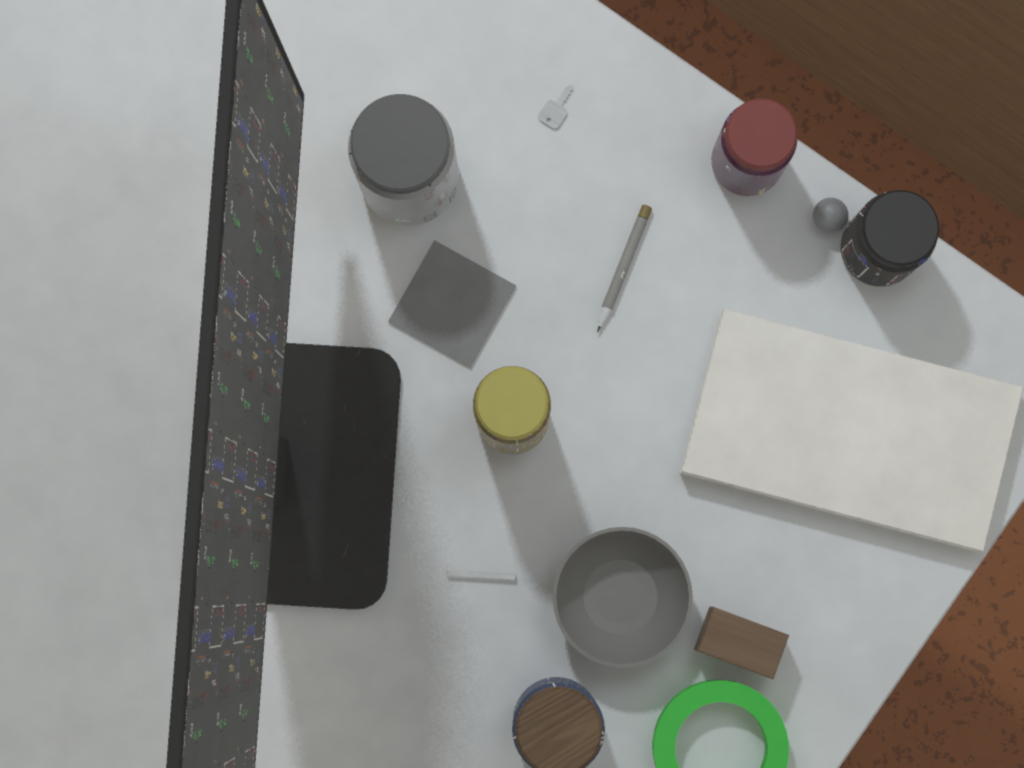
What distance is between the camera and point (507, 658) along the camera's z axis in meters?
1.71

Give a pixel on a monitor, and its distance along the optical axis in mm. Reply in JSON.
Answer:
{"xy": [244, 422], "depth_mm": 1379}

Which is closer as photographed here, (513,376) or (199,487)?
(199,487)

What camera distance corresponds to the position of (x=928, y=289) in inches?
68.34

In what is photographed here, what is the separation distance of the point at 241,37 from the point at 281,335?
0.34 meters

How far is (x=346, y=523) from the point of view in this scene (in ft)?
5.61

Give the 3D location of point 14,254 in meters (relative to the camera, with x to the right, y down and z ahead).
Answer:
(-0.424, -0.110, 1.743)

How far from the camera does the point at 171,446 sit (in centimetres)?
172.6

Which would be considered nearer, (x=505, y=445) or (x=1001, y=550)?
(x=505, y=445)

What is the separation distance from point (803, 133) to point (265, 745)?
1153 millimetres

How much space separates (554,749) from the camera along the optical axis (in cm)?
157.3

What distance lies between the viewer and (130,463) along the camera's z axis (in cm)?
172.5

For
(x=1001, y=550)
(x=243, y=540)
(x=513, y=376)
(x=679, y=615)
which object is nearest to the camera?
(x=243, y=540)

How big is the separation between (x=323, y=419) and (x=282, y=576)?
0.444ft

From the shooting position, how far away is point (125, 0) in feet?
5.79

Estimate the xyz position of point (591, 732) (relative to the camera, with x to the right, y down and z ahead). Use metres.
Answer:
(0.061, 0.268, 1.574)

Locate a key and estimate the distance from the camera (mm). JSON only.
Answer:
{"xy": [555, 110], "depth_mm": 1750}

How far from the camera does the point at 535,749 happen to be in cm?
157.3

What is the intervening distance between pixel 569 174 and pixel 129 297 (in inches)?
15.32
